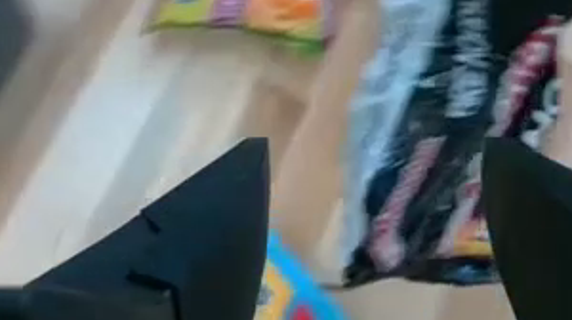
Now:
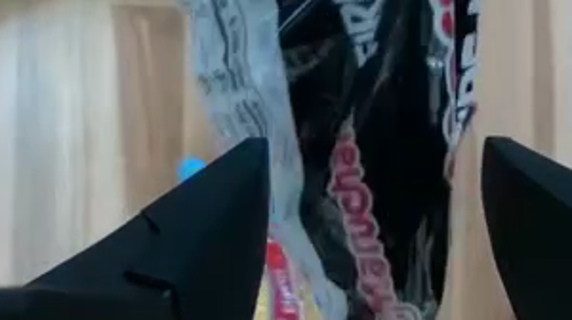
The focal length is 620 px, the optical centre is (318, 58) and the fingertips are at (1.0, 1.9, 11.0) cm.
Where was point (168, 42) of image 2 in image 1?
[283, 124]
